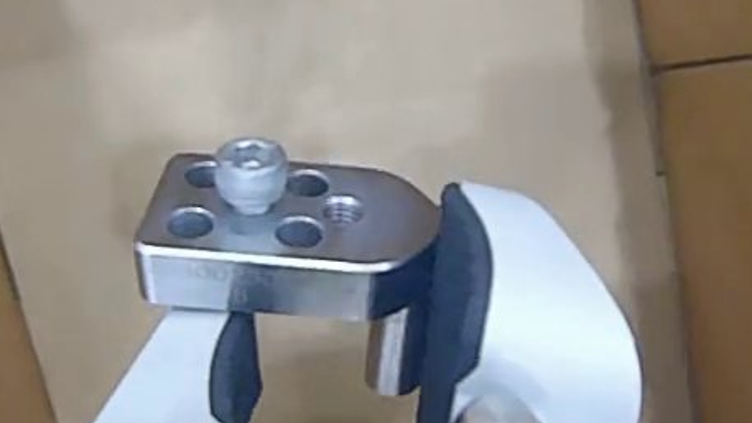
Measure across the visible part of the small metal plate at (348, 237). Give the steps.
Real span ~ 4.0 cm
Edge pixels: (139, 227), (429, 250)
Span in pixels = sqrt((429 - 139)**2 + (250 - 227)**2) = 291 px
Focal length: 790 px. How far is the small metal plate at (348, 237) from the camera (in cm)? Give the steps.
Depth = focal length * real span / span in pixels = 790 * 4.0 / 291 = 10.9 cm
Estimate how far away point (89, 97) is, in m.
0.252
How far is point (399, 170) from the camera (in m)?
0.253
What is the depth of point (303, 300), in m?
0.108
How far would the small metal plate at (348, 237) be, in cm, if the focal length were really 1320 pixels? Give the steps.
Depth = focal length * real span / span in pixels = 1320 * 4.0 / 291 = 18.1 cm
